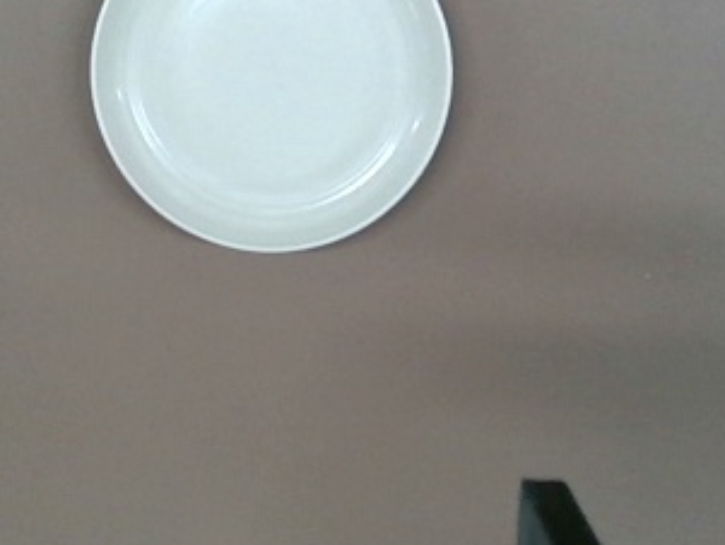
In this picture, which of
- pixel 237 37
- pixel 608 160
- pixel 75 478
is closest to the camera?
pixel 237 37

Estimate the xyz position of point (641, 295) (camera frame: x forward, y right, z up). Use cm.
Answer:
(57.5, 16.7, -1.2)

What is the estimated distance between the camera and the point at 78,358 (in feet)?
1.873

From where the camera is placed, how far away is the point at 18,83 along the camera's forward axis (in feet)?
1.702

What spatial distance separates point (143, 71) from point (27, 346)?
0.609ft

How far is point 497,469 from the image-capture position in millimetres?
604

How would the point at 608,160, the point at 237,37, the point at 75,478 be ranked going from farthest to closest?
the point at 75,478, the point at 608,160, the point at 237,37

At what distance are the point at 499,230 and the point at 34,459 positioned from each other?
32.1 cm

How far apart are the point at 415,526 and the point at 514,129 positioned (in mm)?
259

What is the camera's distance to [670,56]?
0.533 m

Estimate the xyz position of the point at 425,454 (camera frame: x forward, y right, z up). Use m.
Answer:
(0.600, 0.038, -0.111)

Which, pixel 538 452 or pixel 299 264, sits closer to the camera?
pixel 299 264

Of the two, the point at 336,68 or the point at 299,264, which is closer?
the point at 336,68

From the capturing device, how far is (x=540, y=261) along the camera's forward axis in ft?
1.856

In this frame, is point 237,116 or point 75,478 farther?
point 75,478

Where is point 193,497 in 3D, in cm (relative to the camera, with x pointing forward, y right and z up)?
(60.2, -10.7, -14.0)

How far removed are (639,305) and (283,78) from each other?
25.4 centimetres

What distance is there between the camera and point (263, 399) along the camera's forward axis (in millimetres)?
584

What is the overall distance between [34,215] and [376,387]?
0.756ft

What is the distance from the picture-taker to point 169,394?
0.581 meters

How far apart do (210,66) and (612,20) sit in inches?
9.07

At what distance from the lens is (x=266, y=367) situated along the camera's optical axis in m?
0.578

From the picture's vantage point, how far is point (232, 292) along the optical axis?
0.563 m
